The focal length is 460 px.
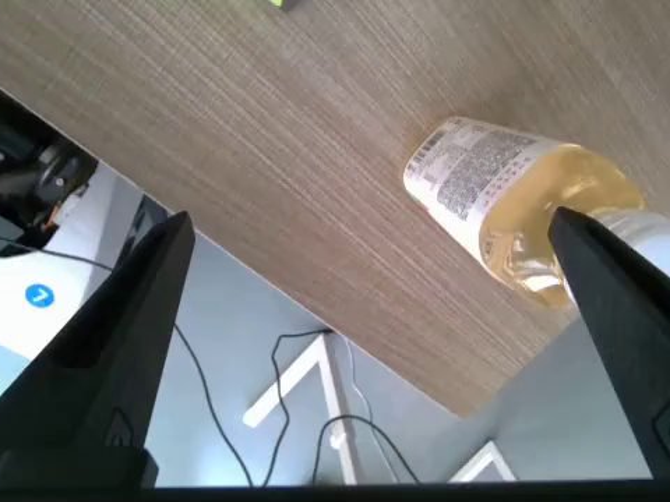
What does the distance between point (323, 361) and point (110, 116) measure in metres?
1.005

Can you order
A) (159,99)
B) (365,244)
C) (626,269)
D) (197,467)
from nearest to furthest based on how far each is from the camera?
(626,269) < (159,99) < (365,244) < (197,467)

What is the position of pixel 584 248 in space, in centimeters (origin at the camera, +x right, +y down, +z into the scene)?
(5.9, 0.0, 10.8)

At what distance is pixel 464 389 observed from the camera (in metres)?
0.389

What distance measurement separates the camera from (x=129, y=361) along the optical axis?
83 mm

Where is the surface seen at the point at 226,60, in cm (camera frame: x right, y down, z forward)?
(-6.2, -11.0, 26.1)

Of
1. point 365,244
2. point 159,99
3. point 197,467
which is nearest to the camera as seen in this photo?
point 159,99

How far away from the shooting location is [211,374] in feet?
4.060

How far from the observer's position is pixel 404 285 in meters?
0.337

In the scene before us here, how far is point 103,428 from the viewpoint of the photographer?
0.072 meters

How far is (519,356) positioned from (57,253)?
2.894 feet

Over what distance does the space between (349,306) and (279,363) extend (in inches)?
38.33

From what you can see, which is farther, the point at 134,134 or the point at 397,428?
the point at 397,428

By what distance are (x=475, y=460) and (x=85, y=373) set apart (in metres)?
1.674

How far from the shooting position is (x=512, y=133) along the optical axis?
8.71 inches

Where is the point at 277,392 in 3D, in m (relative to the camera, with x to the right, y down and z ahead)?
(-0.163, 0.400, 1.287)

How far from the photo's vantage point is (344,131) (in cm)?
28.6

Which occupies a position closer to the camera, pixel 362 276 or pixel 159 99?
pixel 159 99

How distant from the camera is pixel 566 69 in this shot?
0.955 feet

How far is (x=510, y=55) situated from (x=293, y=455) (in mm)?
1379

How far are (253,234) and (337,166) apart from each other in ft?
0.235

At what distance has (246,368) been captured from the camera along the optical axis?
4.100 feet

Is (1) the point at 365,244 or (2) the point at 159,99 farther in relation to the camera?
(1) the point at 365,244
